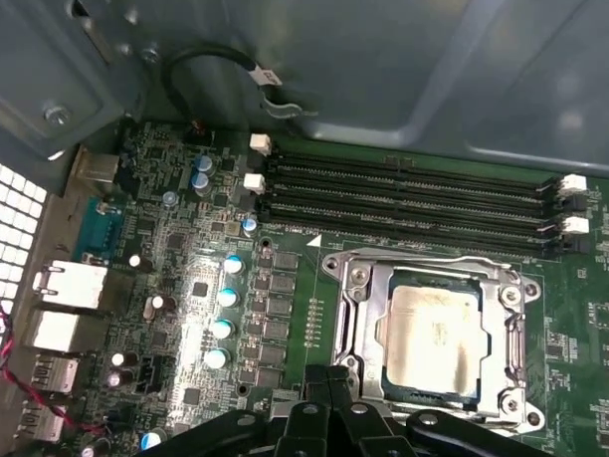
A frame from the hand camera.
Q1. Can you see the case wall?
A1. Yep

